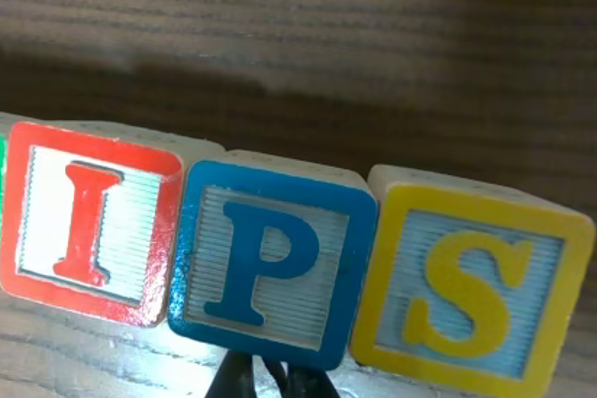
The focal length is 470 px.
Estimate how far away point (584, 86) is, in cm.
8.9
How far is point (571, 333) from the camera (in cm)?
9.7
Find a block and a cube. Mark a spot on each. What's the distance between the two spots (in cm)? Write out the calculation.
Block: at (483, 248), depth ≈ 6.8 cm
Cube: at (96, 172), depth ≈ 7.4 cm
Difference in the image plane ≈ 5.9 cm
Depth difference = 7.4 - 6.8 = 0.6 cm
Straight-line distance = √(difference in the image plane² + depth difference²) = √(5.9² + 0.6²) = 5.9 cm
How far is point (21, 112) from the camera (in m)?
0.11
